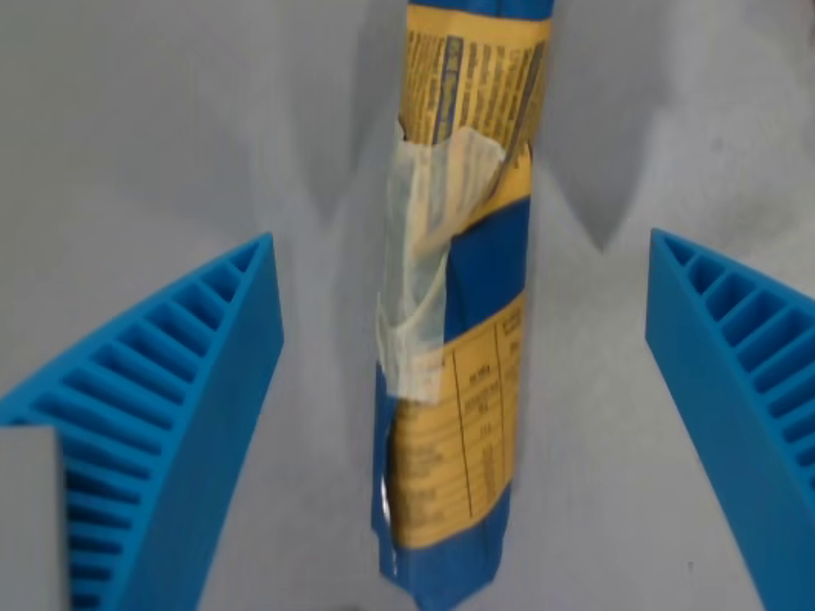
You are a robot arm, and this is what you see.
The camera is 8.1 inches above the table.
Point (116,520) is 5.0 inches above the table.
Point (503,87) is 1.4 inches above the table.
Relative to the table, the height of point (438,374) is 1.4 inches.
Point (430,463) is 1.4 inches above the table.
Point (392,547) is 1.4 inches above the table.
